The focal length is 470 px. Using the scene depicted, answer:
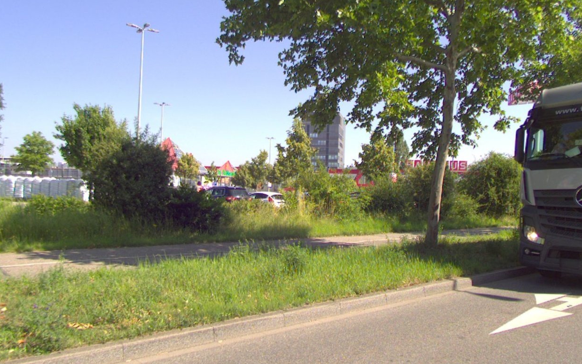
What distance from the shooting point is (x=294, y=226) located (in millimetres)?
17114

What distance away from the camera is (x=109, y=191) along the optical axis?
1422cm

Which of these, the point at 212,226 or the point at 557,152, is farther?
the point at 212,226

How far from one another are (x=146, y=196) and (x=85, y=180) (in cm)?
218

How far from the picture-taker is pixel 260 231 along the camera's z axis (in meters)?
15.7

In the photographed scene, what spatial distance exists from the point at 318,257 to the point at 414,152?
7155 mm

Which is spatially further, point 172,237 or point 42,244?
point 172,237

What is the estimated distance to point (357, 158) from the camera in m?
35.0

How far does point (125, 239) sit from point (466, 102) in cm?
1009

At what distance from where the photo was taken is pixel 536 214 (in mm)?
9049

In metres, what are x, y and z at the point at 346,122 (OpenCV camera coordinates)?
(1.58, -1.63, 13.63)

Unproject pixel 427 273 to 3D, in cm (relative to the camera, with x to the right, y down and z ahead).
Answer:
(228, 149, 796)

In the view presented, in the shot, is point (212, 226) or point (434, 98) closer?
point (434, 98)

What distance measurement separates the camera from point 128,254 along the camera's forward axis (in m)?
10.8

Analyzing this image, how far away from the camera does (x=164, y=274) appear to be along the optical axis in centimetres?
731

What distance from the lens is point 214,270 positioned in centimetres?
758

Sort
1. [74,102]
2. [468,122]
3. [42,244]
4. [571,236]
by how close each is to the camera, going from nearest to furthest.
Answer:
[571,236] < [42,244] < [468,122] < [74,102]

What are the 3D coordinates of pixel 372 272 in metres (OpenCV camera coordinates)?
(1.30, 1.41, 7.61)

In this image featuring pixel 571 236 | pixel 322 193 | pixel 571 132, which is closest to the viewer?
pixel 571 236

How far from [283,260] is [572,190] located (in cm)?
527

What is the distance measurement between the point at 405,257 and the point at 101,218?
29.2ft

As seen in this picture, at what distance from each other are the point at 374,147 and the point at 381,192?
476 inches

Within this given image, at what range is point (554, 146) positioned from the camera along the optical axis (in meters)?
10.2
